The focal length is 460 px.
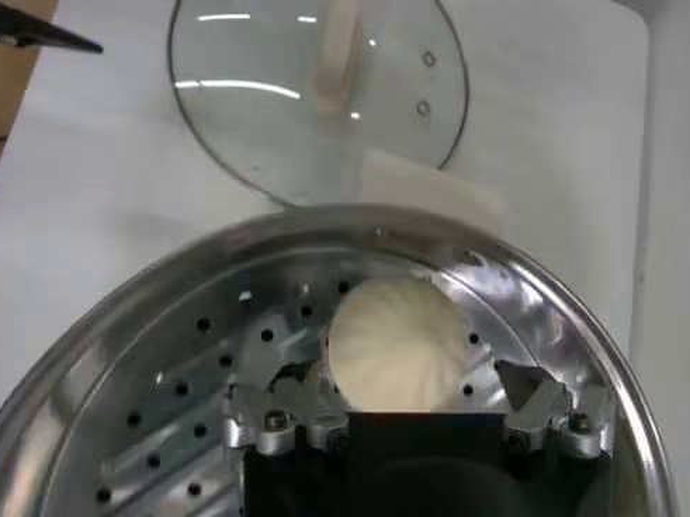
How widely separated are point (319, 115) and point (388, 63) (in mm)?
91

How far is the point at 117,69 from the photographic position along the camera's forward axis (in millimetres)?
409

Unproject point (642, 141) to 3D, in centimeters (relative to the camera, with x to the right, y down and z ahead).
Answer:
(34.6, -13.6, 50.0)

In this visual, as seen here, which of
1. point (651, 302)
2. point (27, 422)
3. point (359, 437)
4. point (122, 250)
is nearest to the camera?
point (359, 437)

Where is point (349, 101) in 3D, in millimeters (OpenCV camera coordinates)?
(5, -149, 440)

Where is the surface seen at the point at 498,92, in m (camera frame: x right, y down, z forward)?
(0.163, -0.177, 0.474)

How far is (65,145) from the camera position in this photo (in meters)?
0.393

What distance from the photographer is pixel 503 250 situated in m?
0.226

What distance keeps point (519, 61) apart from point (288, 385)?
0.458 m

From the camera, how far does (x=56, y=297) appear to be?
1.230 ft

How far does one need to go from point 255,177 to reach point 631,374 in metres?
0.324

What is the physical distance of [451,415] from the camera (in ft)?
0.521

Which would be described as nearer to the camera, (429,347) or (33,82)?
(429,347)

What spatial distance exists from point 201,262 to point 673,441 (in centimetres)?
43.7

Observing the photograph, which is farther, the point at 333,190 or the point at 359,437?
the point at 333,190

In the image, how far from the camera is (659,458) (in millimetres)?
216

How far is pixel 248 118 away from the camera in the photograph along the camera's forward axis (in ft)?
1.383

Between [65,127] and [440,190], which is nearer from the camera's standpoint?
[440,190]

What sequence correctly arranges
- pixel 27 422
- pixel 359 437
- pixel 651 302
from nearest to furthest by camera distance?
1. pixel 359 437
2. pixel 27 422
3. pixel 651 302

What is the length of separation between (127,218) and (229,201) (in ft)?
0.266

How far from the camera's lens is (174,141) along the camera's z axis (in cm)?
40.8

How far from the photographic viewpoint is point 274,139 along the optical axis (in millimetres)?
423

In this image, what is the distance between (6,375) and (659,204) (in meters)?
0.614
